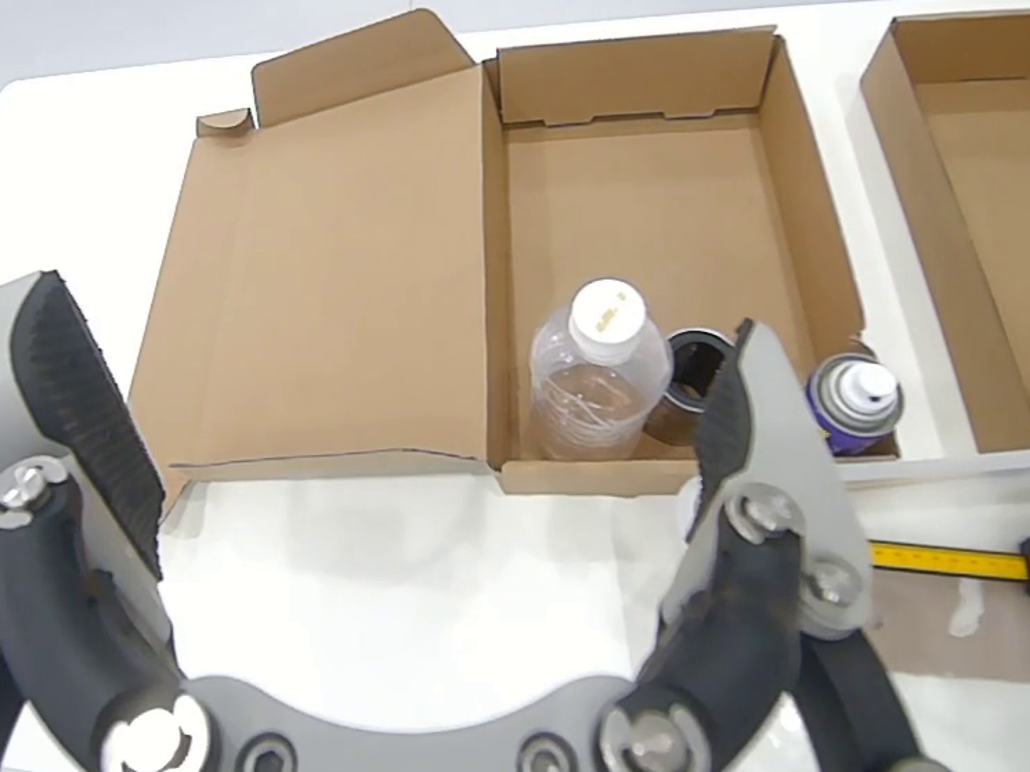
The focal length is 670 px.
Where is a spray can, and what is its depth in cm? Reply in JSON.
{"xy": [853, 400], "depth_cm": 31.5}
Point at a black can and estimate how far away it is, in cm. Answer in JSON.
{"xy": [693, 371], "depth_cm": 38.0}
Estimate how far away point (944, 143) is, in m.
0.484
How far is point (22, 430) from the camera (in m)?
0.088
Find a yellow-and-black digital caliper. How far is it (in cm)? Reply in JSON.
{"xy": [1029, 561], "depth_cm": 34.7}
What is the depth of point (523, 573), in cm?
40.2
